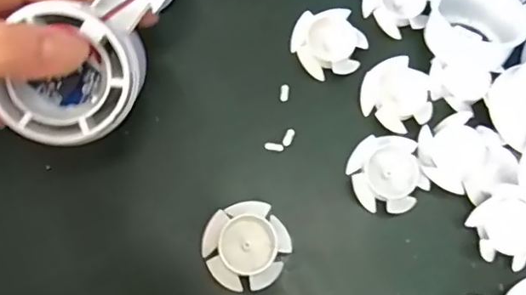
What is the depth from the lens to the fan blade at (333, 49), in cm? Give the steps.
Opposite edges: (289, 46), (368, 46)
Physical span across the line of sight ~ 4.6 cm
Span in pixels = 368 - 289 = 79 px
Focal length ~ 510 px
Distance = focal length * physical span / span in pixels = 510 * 4.6 / 79 = 29.7 cm
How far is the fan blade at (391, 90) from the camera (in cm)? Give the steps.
Opposite edges: (397, 56), (397, 134)
Physical span across the line of sight ~ 4.4 cm
Span in pixels = 134 - 56 = 78 px
Distance = focal length * physical span / span in pixels = 510 * 4.4 / 78 = 28.8 cm
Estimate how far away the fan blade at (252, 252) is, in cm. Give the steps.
Opposite edges: (253, 200), (253, 292)
Physical span across the line of sight ~ 4.5 cm
Span in pixels = 292 - 200 = 92 px
Distance = focal length * physical span / span in pixels = 510 * 4.5 / 92 = 24.9 cm
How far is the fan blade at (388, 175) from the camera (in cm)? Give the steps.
Opposite edges: (347, 176), (425, 176)
Physical span across the line of sight ~ 4.1 cm
Span in pixels = 425 - 347 = 78 px
Distance = focal length * physical span / span in pixels = 510 * 4.1 / 78 = 26.8 cm
